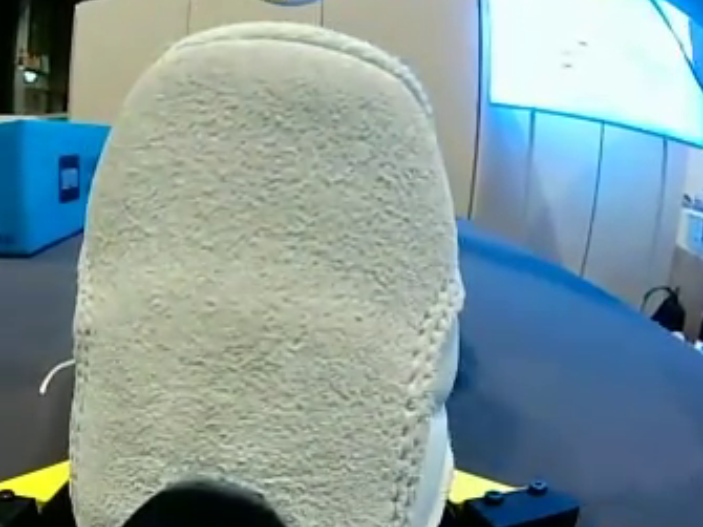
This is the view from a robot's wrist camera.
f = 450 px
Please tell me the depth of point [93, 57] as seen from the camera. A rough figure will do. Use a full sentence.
The range from the camera to point [93, 57] is 7 feet.
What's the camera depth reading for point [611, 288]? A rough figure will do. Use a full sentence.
The distance from the camera to point [611, 288] comes out to 8 feet.
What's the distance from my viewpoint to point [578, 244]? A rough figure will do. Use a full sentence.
Point [578, 244] appears at a camera distance of 8 feet.
